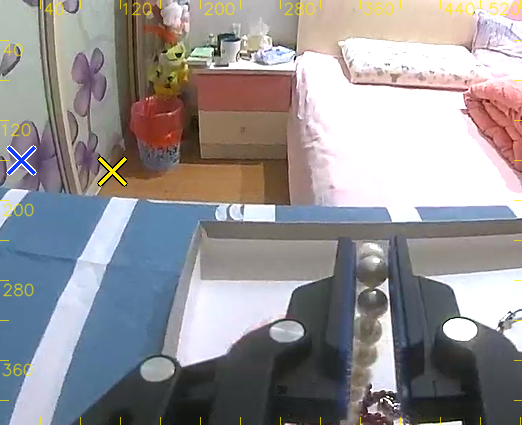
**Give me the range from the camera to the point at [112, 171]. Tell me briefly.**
Approximately 1.94 m.

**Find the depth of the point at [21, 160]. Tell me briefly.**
That's 1.20 m.

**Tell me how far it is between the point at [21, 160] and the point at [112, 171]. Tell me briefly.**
I get 0.74 m.

